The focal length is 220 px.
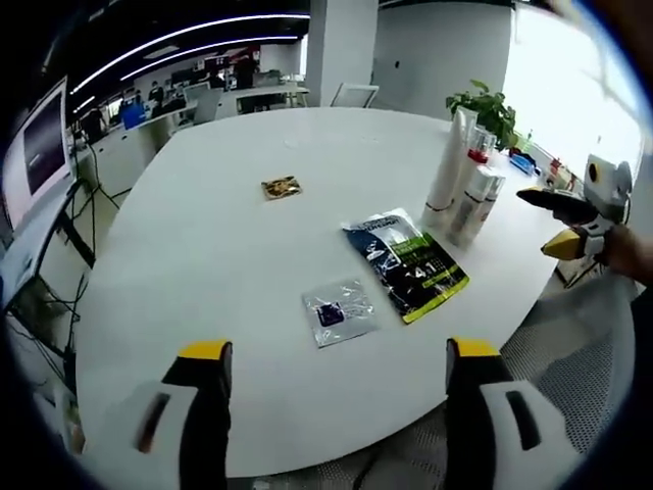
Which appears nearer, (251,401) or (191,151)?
(251,401)

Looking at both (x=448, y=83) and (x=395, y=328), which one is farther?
(x=448, y=83)

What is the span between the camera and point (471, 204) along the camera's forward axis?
23.9cm

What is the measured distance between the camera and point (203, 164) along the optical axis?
43.9cm

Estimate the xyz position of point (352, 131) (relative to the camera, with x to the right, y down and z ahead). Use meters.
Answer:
(0.074, -0.382, 0.655)

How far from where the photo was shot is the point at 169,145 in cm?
58.8

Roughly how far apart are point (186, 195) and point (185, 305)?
0.251m

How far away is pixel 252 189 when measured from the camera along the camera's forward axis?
14.12 inches

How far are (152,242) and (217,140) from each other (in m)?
0.466

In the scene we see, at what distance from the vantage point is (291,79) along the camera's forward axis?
3.661m

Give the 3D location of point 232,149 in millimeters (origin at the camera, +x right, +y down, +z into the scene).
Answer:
(-268, -258, 501)

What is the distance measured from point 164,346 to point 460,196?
435 mm

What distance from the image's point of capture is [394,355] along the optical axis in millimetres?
178

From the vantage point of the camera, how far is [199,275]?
0.739ft

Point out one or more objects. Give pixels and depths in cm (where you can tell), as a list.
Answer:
- clear sachet (336,312)
- gold packet (282,188): 36.2 cm

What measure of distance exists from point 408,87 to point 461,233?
326.2cm

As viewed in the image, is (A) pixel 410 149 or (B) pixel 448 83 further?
(B) pixel 448 83

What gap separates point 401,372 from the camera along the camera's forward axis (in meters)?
0.167
